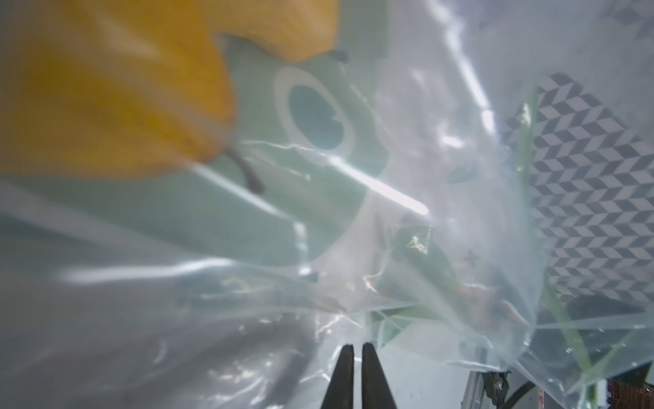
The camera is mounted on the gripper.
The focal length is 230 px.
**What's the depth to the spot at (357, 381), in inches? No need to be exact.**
4

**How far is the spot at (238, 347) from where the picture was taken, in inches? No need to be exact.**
4

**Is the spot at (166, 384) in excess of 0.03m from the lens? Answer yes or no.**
yes

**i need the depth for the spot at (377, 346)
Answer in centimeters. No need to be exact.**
14

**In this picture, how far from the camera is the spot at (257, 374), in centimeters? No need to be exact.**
9

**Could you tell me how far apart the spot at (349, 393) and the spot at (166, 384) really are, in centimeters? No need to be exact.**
6

